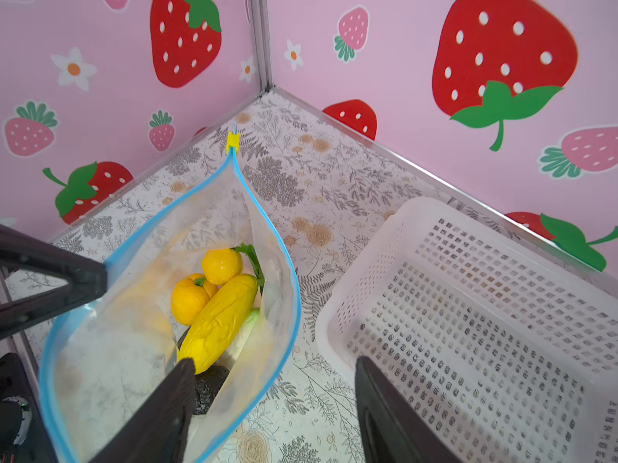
<question>In a left-right mirrored copy of this photo, which side shows the yellow vegetable at x=215, y=326, right or left?</question>
<answer>right</answer>
<question>Which way should the white perforated basket at x=511, y=352 slide to reach the nearer side edge of the photo, left or right?</question>
<answer>right</answer>
